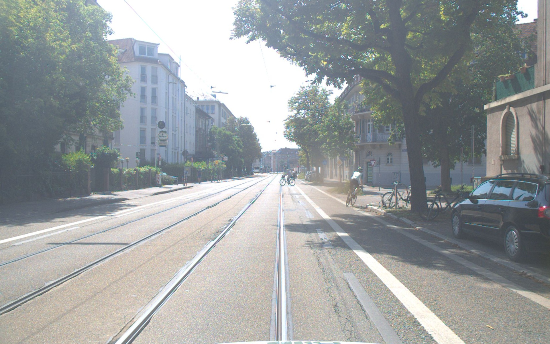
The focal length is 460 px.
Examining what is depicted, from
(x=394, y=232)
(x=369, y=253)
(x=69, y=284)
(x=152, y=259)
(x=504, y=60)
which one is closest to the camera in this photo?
(x=69, y=284)

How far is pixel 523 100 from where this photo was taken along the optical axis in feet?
56.8

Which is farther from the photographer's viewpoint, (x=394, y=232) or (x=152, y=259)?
(x=394, y=232)

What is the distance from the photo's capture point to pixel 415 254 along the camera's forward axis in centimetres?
873

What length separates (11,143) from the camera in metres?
17.3

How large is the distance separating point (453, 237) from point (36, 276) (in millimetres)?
8773

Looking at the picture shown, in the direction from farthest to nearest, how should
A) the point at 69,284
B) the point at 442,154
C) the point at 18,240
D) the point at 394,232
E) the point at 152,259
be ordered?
the point at 442,154 > the point at 394,232 > the point at 18,240 > the point at 152,259 > the point at 69,284

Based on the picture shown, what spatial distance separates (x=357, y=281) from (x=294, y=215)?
998 cm

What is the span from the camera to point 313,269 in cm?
718

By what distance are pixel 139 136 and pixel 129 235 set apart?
179 ft

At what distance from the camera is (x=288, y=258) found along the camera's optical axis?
817 centimetres

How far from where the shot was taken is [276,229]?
39.6 ft

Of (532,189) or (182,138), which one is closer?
(532,189)

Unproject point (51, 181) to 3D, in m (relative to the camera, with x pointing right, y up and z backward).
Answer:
(-11.05, -0.57, -22.39)

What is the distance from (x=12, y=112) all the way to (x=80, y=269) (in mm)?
13722

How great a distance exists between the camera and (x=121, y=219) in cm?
1471

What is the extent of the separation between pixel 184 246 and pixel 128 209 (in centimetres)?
1021

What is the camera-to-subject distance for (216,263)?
7.60 metres

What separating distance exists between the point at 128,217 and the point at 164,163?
47548mm

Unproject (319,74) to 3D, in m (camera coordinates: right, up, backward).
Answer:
(1.73, 3.93, -20.12)

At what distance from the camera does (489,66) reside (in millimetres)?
26373

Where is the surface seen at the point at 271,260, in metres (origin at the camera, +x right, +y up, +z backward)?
(-0.13, -1.48, -7.89)

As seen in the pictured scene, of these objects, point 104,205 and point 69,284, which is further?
point 104,205
